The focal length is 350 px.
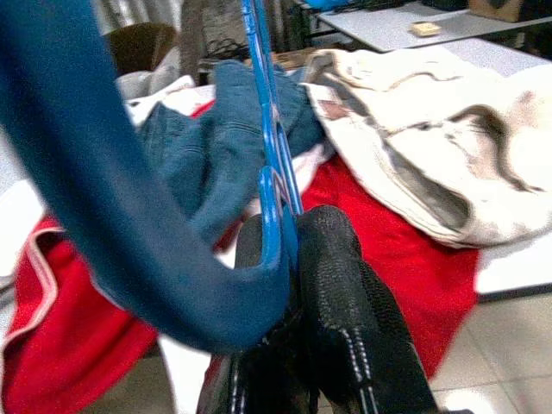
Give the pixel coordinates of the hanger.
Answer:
(268, 147)

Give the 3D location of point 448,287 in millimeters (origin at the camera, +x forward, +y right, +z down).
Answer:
(256, 127, 61)

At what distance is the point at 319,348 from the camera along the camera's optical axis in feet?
0.191

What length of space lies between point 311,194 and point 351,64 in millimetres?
173

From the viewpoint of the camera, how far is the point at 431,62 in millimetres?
423

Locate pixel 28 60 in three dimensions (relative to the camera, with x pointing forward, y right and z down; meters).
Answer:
(0.032, -0.023, -0.013)

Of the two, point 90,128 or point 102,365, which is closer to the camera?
point 90,128

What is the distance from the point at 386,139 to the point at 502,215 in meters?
0.118

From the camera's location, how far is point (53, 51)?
0.109 feet

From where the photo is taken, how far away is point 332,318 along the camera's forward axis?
0.188ft

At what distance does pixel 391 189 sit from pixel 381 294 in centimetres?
26.9

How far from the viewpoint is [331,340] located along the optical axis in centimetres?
5.6

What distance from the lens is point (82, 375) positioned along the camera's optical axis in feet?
0.755

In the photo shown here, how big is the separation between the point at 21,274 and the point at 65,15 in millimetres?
316

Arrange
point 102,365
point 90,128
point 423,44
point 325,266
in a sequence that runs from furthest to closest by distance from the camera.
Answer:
point 423,44 > point 102,365 > point 325,266 > point 90,128

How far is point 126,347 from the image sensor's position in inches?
9.49

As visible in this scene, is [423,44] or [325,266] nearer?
[325,266]

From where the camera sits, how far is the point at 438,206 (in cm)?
29.5
